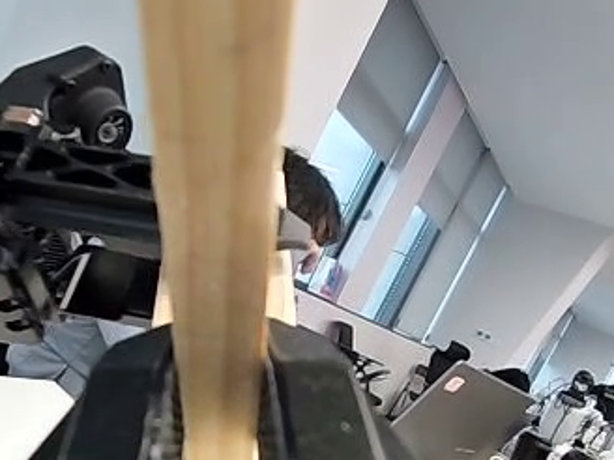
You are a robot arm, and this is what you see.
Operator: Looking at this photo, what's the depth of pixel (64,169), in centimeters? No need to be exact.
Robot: 16
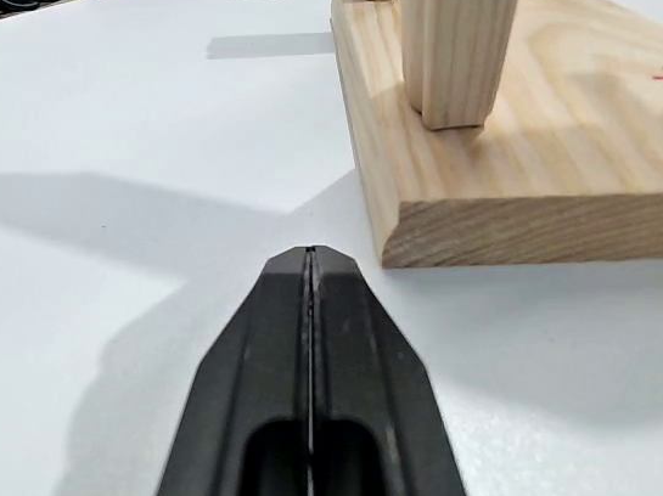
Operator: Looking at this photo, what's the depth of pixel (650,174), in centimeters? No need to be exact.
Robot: 10
